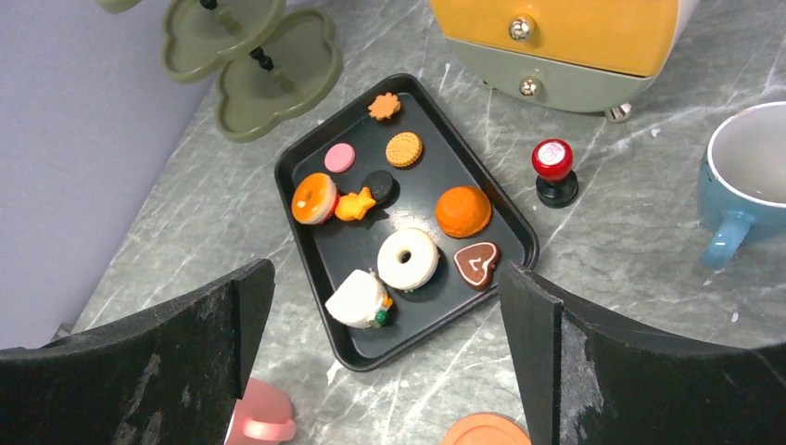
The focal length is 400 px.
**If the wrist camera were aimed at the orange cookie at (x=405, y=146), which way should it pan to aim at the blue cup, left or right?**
Right

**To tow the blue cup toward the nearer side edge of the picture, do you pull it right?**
Yes

